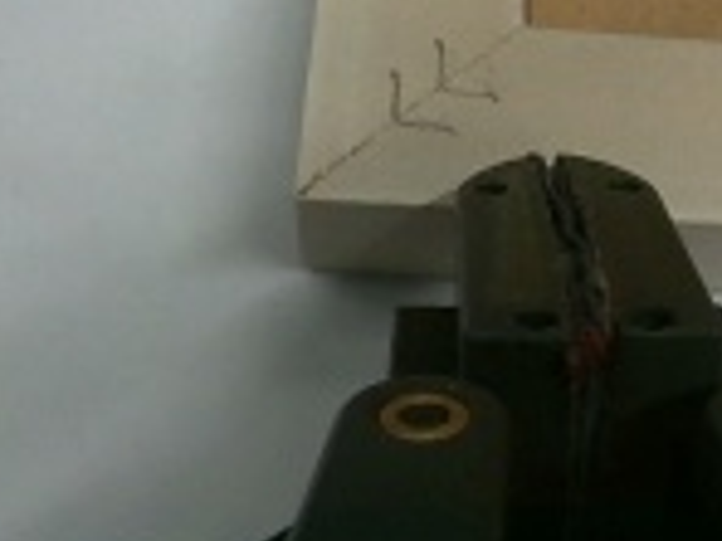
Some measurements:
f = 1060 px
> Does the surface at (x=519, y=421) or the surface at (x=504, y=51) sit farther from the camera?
the surface at (x=504, y=51)
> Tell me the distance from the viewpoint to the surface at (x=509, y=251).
3.4in
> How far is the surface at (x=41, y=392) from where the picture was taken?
4.7in
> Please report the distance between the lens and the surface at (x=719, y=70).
4.1in
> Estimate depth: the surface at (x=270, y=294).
4.9in
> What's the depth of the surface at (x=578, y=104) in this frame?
4.1in
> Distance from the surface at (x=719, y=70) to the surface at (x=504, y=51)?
0.9in
